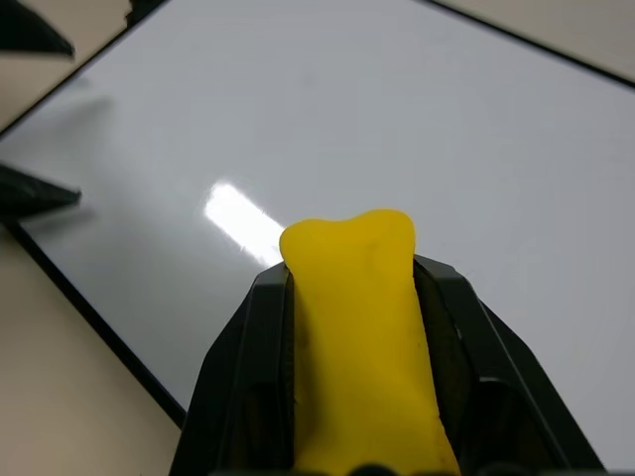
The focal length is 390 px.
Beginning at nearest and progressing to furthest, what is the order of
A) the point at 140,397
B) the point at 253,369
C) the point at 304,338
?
the point at 253,369 → the point at 304,338 → the point at 140,397

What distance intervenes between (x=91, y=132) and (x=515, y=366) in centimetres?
18.1

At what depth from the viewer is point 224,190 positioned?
15.2cm

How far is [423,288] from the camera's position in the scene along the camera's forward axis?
0.274 feet

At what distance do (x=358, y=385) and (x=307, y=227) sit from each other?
1.52 inches

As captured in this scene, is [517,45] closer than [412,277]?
No

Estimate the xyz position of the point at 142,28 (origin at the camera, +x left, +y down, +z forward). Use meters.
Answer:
(0.083, -0.103, 0.189)

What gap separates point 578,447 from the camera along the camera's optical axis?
0.176 feet

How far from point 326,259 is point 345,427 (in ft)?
0.12

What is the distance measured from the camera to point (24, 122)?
17.5 centimetres

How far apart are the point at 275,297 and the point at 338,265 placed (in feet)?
0.06

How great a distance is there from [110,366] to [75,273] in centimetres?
3.9

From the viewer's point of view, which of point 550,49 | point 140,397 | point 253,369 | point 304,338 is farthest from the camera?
point 550,49

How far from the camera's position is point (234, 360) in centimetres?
6.4

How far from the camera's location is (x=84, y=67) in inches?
7.24

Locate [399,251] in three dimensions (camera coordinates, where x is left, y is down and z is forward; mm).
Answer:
(-19, 3, 88)

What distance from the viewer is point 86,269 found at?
147 millimetres

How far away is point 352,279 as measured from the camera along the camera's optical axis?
8.5cm

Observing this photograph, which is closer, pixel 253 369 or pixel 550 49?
pixel 253 369

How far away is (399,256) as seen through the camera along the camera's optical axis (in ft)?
0.28

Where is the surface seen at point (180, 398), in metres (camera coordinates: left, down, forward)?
(0.043, 0.053, 0.127)

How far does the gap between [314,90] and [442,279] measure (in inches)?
4.53

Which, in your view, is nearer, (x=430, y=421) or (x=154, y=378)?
(x=430, y=421)
